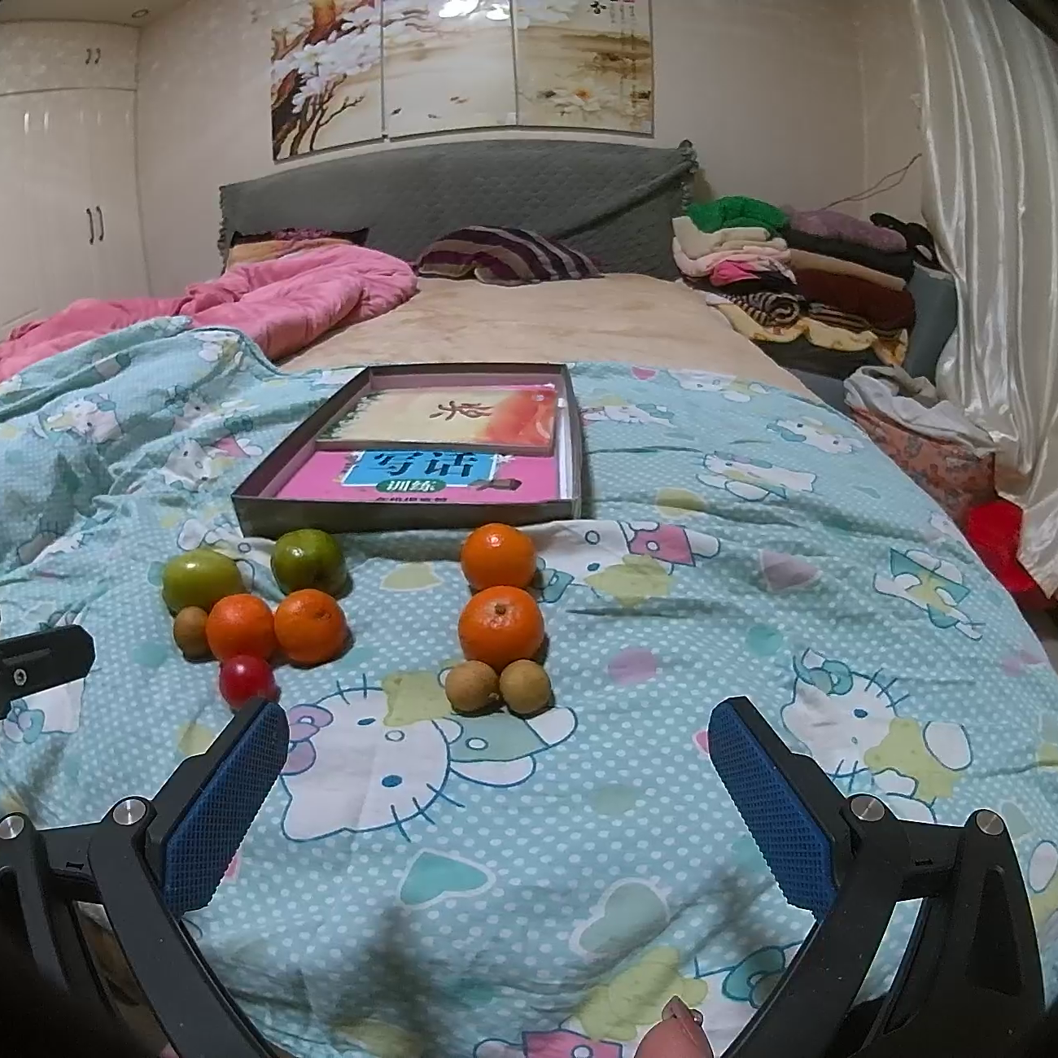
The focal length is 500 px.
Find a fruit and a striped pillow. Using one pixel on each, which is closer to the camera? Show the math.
Fruit: at (500, 626), depth ≈ 22.0 cm
Striped pillow: at (496, 255), depth ≈ 139.2 cm
Compare the depths: 22.0 < 139.2
Closer: fruit
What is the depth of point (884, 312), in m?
1.201
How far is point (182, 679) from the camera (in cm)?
21.4
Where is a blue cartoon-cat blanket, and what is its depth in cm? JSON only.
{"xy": [437, 883], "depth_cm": 14.0}
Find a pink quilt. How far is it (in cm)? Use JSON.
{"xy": [283, 303], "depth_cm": 76.6}
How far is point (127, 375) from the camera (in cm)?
45.6
